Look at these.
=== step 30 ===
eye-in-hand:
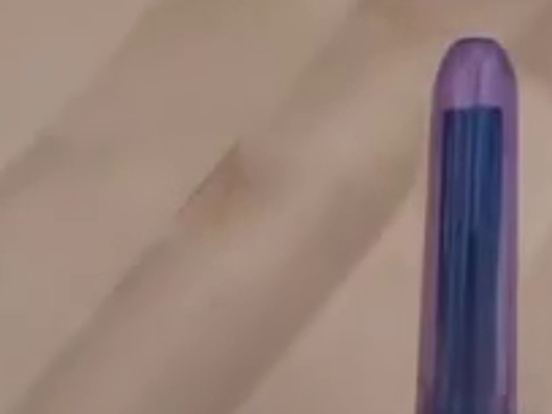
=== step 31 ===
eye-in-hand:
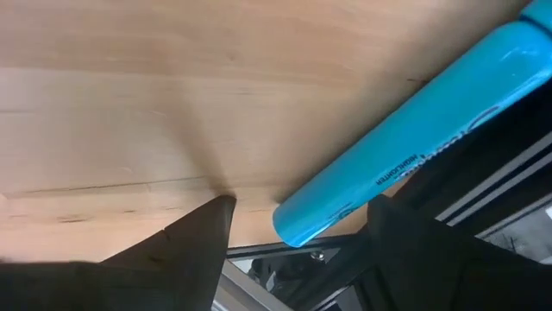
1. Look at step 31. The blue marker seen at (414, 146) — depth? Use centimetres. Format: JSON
{"answer_cm": 8.3}
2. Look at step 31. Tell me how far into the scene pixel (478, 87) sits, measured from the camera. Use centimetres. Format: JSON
{"answer_cm": 7.2}
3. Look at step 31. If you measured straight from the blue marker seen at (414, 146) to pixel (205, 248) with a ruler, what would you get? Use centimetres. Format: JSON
{"answer_cm": 6.7}
